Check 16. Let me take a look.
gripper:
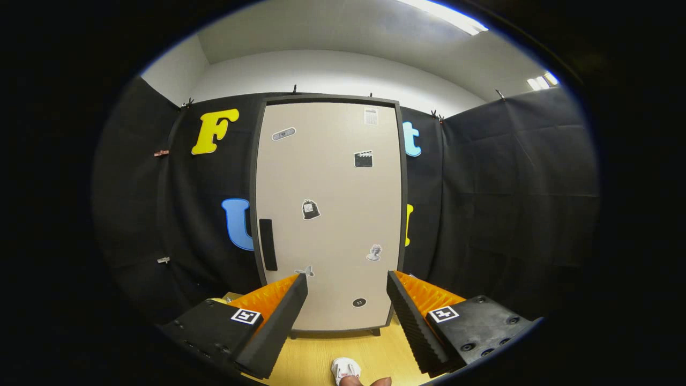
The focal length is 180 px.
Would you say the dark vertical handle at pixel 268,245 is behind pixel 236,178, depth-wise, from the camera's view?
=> no
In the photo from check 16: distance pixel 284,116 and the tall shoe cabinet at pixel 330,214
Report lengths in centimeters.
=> 30.1 centimetres
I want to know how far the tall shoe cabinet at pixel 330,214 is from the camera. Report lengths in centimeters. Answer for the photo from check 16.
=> 39.4 centimetres
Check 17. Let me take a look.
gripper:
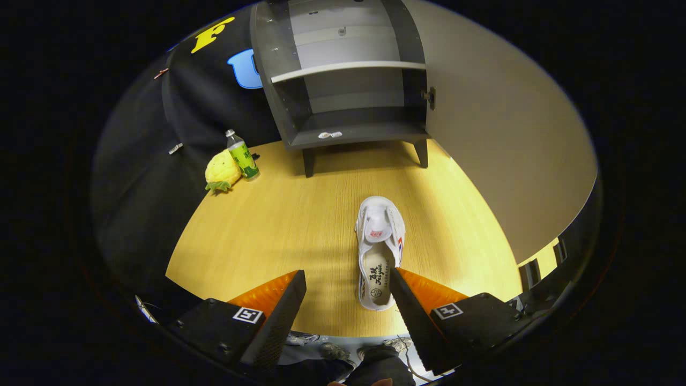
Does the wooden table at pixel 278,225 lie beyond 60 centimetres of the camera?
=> no
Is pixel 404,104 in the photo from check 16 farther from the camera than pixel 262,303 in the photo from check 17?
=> yes
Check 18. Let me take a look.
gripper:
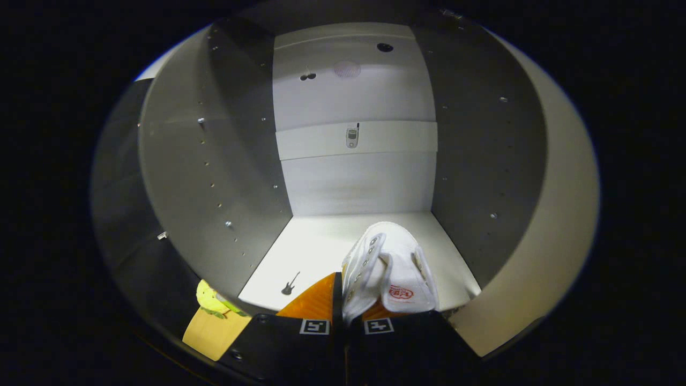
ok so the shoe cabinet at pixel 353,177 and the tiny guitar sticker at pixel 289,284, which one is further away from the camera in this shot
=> the shoe cabinet
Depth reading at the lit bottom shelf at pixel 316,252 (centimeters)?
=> 28.7 centimetres
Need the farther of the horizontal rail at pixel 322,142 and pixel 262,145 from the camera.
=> the horizontal rail at pixel 322,142
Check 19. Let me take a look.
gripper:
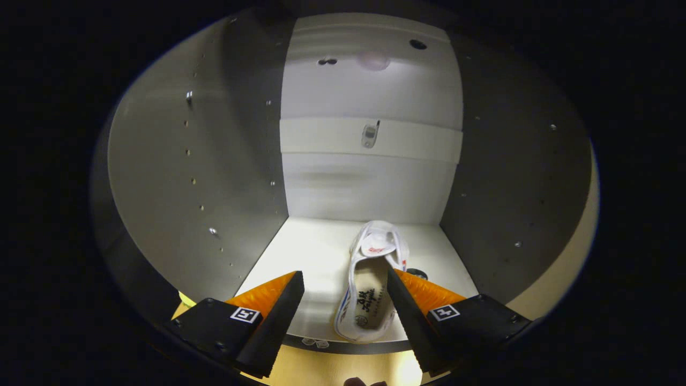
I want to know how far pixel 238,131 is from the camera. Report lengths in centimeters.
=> 17.0 centimetres
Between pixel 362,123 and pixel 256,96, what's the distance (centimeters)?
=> 18.2 centimetres
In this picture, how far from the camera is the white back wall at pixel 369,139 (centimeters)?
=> 29.1 centimetres
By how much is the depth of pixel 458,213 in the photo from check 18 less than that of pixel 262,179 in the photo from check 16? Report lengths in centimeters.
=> 9.4 centimetres
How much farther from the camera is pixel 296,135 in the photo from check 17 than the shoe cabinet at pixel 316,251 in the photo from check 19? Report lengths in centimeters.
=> 17.2 centimetres
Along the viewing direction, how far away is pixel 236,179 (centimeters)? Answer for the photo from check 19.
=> 18.6 centimetres
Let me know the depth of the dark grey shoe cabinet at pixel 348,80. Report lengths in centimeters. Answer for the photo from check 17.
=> 50.0 centimetres
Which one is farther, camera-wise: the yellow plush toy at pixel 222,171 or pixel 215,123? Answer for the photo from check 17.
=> pixel 215,123
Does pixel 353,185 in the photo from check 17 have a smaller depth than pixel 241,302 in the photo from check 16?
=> no
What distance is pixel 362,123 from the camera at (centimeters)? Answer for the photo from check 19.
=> 27.9 centimetres
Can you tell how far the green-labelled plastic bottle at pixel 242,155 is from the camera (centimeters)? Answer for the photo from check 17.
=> 47.3 centimetres
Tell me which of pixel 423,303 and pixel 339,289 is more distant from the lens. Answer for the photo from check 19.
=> pixel 339,289
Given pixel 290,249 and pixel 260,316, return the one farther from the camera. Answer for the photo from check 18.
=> pixel 290,249
